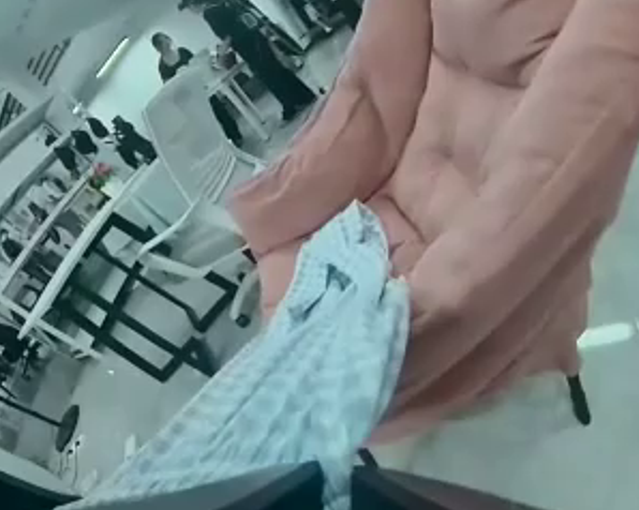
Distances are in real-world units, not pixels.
(1) How far would I have to move to get from the point at <172, 313> to the point at <485, 487> in a straight line?
Solution: 2.00 meters
(2) How far would I have to move to get from the point at <86, 253> to the point at <144, 436> in a straight line?
Solution: 1.02 meters
(3) How far would I have to move to get from the point at <264, 58> to the point at <159, 397> in a straight line?
Solution: 3.01 meters
(4) What depth does the camera see the point at <144, 436> at?
Solution: 1.42 meters
(5) Let me know the depth of the point at <86, 253>.
Solution: 1.03 meters
(6) For the point at <172, 313> and the point at <159, 397>, how much farther from the camera is the first?
Solution: 0.48 meters
(7) Distance of the point at <264, 58> from the lens?
Solution: 2.96 meters
